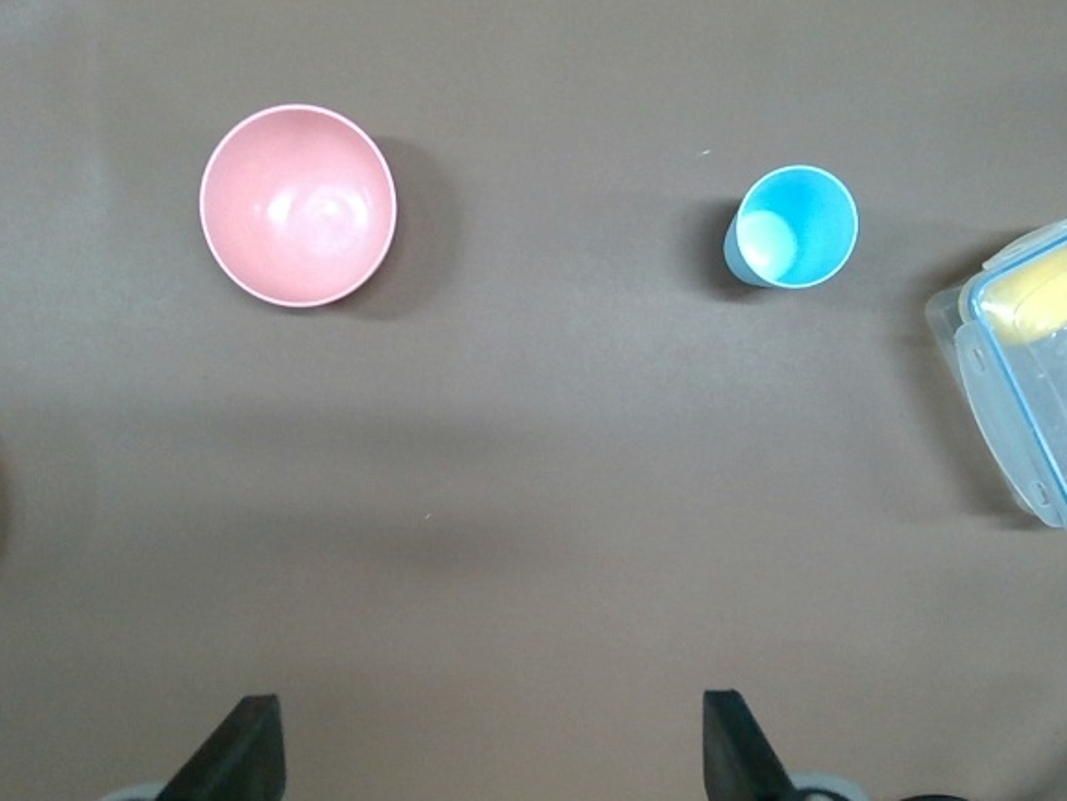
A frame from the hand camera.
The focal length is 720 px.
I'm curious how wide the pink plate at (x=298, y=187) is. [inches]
I'd say 5.3 inches.
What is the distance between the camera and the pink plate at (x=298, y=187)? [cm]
Somewhere near 52.9 centimeters.
